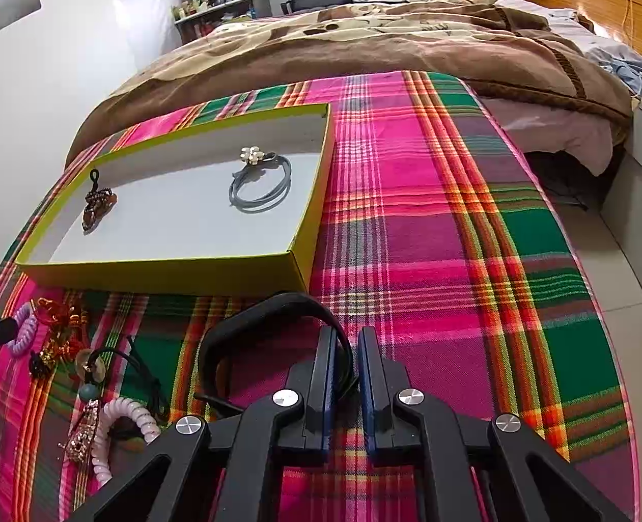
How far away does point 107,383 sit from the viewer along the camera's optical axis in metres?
0.137

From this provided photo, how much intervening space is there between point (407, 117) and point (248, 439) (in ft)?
0.872

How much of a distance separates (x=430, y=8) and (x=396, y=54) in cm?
68.4

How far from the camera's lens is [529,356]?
108 millimetres

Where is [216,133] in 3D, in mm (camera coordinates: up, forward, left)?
(109, 243, 91)

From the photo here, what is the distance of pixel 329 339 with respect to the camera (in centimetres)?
10.2

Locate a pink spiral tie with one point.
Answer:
(117, 425)

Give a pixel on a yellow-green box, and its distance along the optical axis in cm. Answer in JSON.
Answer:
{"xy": [168, 272], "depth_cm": 14.4}

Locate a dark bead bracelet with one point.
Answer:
[98, 209]

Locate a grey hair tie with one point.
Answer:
(259, 181)

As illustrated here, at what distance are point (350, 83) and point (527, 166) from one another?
0.227 m

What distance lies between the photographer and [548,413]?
9.1 centimetres

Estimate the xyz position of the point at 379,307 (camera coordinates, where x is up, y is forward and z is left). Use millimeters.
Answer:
(-21, 140, -26)

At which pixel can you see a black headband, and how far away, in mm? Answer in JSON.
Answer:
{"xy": [264, 318], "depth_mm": 130}

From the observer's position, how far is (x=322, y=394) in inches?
3.05

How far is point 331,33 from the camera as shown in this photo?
742 millimetres

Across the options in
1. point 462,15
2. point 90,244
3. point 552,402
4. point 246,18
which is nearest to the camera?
point 552,402

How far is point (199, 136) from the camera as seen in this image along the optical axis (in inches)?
9.71

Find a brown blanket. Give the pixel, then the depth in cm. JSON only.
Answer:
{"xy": [372, 43], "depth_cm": 66.5}

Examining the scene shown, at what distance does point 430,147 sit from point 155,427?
0.245 m

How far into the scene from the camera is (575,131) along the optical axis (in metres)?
0.532

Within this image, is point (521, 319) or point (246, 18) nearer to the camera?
point (521, 319)

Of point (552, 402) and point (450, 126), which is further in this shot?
point (450, 126)
